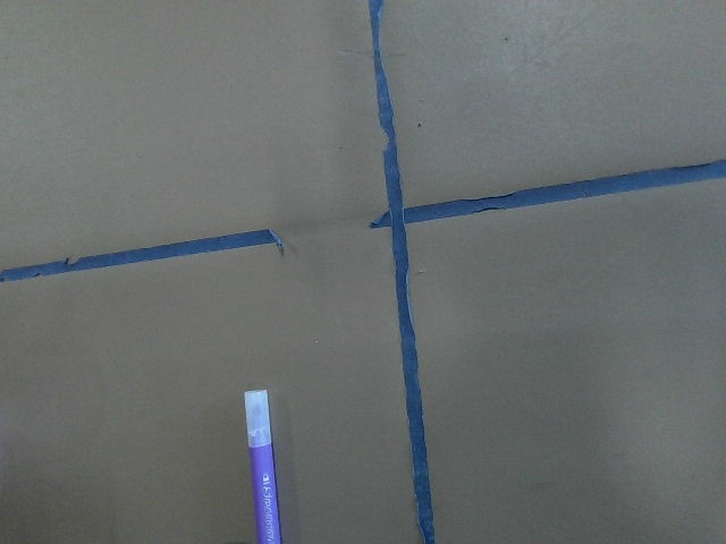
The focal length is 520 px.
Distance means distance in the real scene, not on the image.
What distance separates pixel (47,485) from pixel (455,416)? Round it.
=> Approximately 0.33 meters.
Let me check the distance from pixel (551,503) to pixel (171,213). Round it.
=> Approximately 0.32 meters.
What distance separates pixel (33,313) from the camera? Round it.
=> Approximately 0.42 meters.
